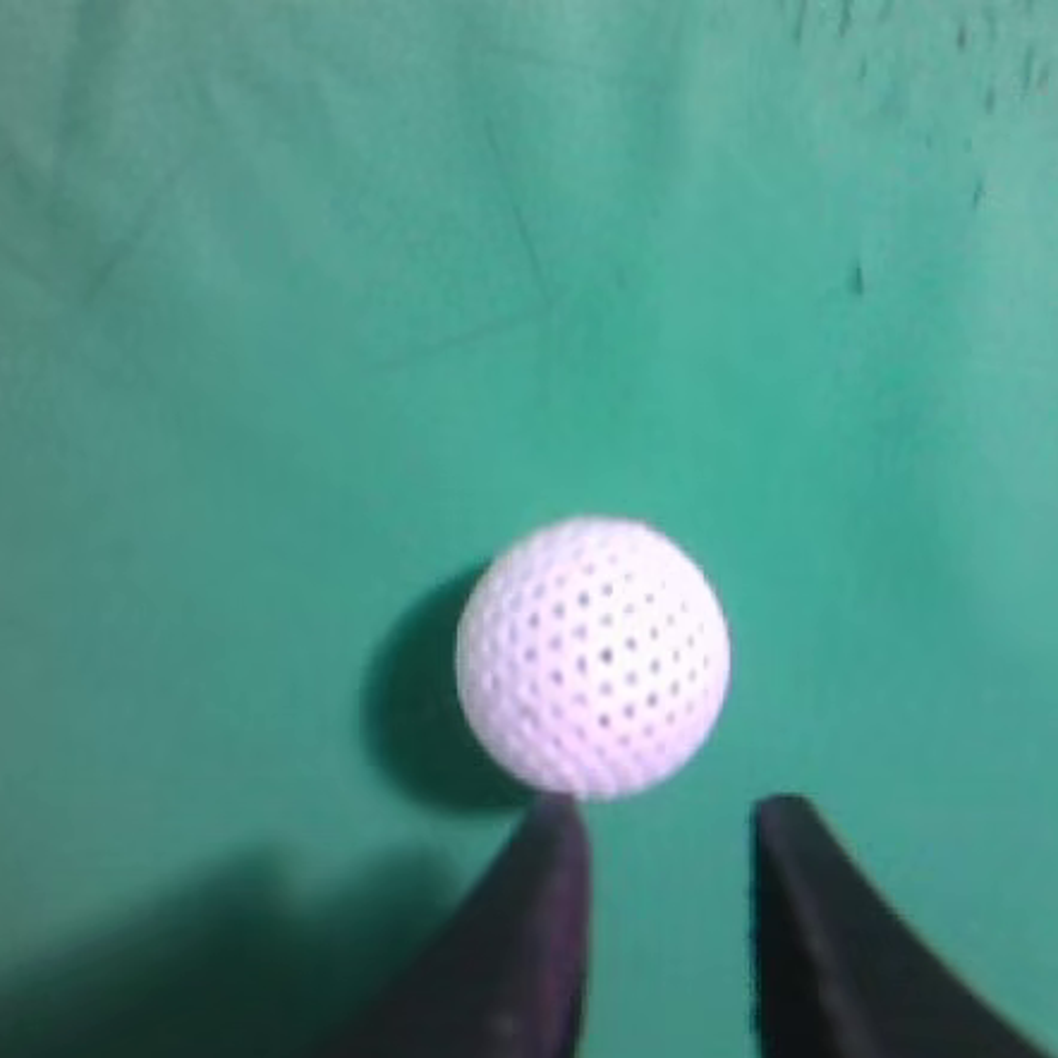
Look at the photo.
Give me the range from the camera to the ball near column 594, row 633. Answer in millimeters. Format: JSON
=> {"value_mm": 157}
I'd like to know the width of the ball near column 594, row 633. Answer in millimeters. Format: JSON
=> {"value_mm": 39}
